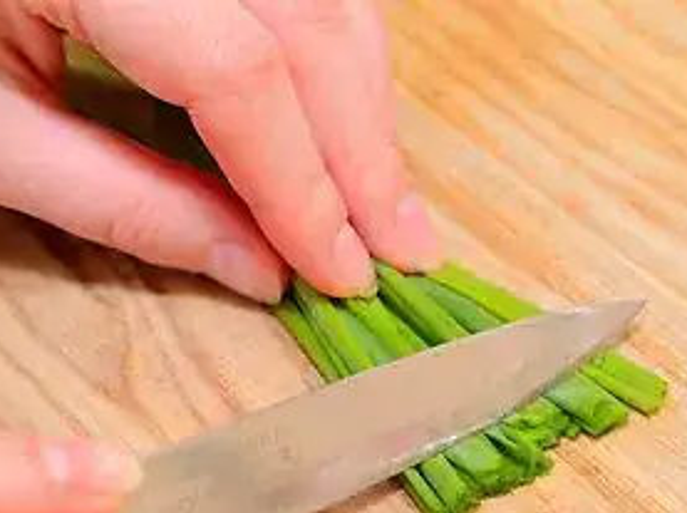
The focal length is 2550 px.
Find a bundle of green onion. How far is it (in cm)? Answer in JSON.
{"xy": [400, 330], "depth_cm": 42.6}
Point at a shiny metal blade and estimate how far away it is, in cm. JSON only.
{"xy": [283, 472], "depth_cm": 38.7}
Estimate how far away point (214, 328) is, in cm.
43.0
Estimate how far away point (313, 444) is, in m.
0.391
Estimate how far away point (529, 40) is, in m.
0.488
